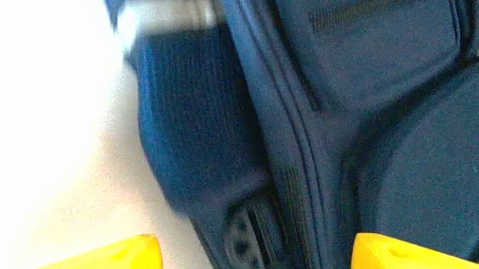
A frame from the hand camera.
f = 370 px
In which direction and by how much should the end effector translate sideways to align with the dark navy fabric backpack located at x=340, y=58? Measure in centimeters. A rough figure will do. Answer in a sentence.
I need to move sideways to line up with the dark navy fabric backpack located at x=340, y=58, and the move is 4 cm to the right.

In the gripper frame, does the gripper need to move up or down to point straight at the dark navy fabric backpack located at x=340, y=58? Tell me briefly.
Shift up.

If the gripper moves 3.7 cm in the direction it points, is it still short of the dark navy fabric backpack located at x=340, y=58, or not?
yep

